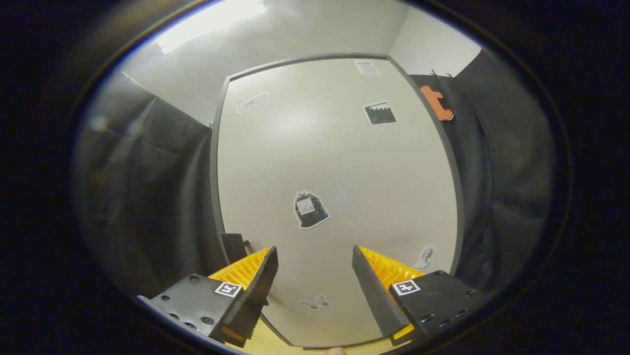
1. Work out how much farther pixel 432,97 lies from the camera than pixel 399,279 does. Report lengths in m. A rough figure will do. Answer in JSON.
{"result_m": 0.55}
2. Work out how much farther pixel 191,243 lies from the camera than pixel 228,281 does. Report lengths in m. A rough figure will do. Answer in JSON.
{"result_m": 0.35}
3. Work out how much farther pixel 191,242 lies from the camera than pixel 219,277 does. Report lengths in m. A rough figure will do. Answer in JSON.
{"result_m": 0.35}
